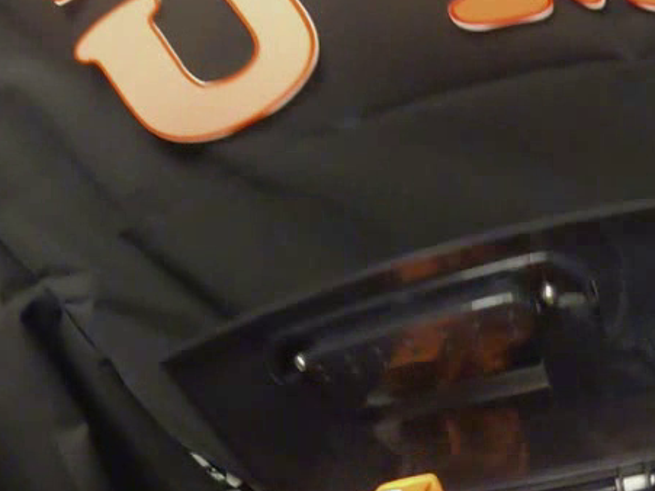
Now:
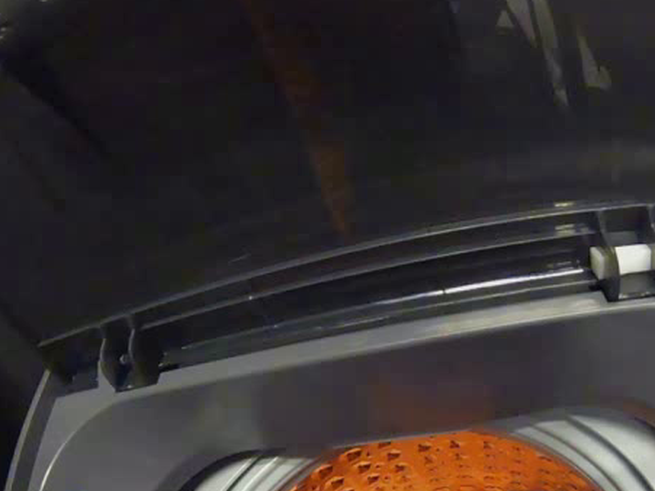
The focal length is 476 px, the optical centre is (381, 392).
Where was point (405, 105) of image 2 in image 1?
[531, 399]
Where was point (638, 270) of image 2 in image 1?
[638, 489]
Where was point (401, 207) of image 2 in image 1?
[525, 448]
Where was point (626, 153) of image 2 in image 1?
[647, 414]
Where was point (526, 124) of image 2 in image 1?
[593, 406]
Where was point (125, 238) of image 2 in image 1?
[362, 451]
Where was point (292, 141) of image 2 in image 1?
[470, 415]
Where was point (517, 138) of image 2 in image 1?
[588, 413]
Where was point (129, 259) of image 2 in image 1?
[363, 462]
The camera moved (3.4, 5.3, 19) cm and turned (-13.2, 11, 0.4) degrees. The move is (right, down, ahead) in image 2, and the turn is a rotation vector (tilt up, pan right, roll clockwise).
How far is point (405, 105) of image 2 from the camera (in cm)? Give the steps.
Match in image 1: (531, 399)
Lens distortion: too large to triangulate
Estimated depth ≈ 15.0 cm
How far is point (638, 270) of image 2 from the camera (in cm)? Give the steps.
Match in image 1: (638, 489)
Lens distortion: too large to triangulate
Estimated depth ≈ 15.0 cm
